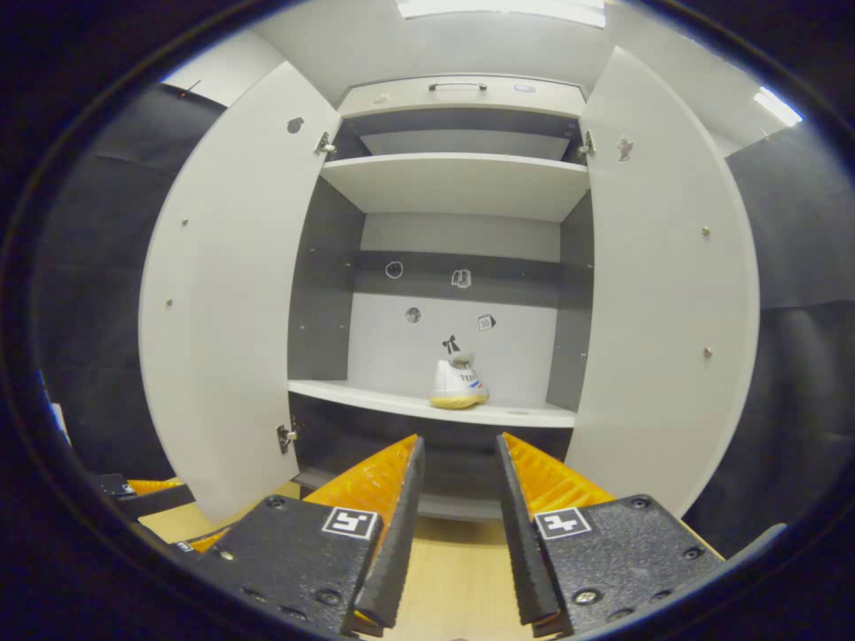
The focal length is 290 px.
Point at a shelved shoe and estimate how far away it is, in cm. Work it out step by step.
Position in the image: (459, 383)
Edge pixels: (430, 395), (477, 373)
Apparent size = sqrt((477 - 430)^2 + (395 - 373)^2) = 52 px
Actual size: about 7.7 cm
Distance from the camera = focal length * actual size / apparent size = 290 * 7.7 / 52 = 42.9 cm
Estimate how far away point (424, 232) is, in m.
0.650
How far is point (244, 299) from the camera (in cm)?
29.6
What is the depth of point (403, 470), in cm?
10.8
